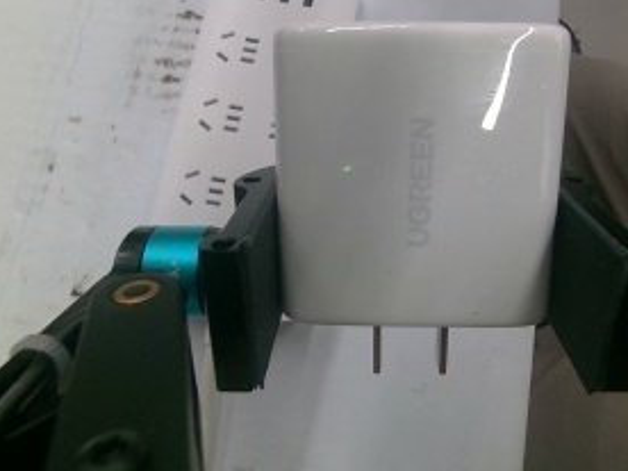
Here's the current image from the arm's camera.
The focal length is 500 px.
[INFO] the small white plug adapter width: 5.0cm
